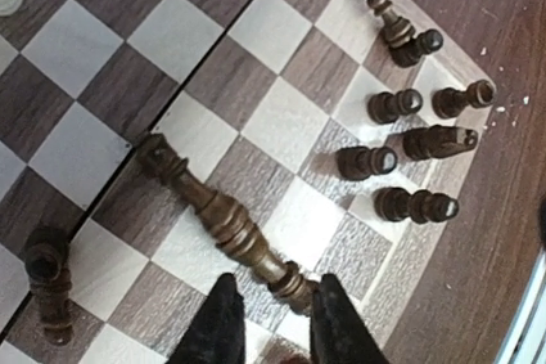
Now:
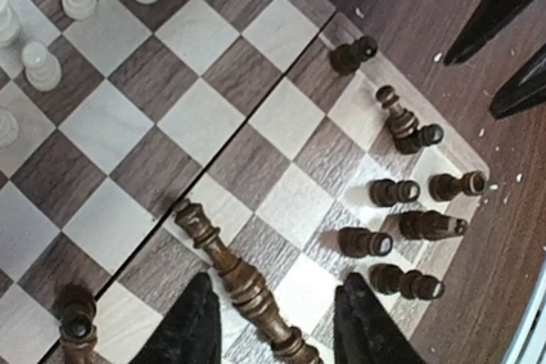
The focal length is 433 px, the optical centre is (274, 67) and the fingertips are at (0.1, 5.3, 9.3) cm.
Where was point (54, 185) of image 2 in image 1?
[18, 114]
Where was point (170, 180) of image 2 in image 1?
[143, 100]
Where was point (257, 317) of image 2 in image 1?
[244, 255]
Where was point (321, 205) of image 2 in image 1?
[315, 122]
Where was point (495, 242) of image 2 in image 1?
[506, 168]
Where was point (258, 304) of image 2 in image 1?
[243, 240]
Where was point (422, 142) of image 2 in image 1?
[420, 50]
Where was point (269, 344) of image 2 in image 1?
[266, 285]
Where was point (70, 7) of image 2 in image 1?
out of view
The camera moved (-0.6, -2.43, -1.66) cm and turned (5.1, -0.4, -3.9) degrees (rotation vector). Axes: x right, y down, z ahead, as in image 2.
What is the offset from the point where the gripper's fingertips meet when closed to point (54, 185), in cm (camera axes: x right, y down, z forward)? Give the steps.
Same point in image 1: (18, 114)
Lens distortion: too large to triangulate
Depth ≈ 15.7 cm
Right of the camera ≈ -9.0 cm
Down from the camera ≈ 4.8 cm
From the fingertips = (right, down, depth) - fingertips = (-9.0, 4.8, 15.7) - (0.1, 5.3, 9.3) = (-9.1, -0.5, 6.4) cm
Between the fingers? no
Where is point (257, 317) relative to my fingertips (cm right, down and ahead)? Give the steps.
Same point in image 1: (244, 255)
Lens distortion: too large to triangulate
Depth ≈ 15.8 cm
Right of the camera ≈ -0.7 cm
Down from the camera ≈ 10.3 cm
From the fingertips = (right, down, depth) - fingertips = (-0.7, 10.3, 15.8) - (0.1, 5.3, 9.3) = (-0.8, 5.0, 6.5) cm
Between the fingers? no
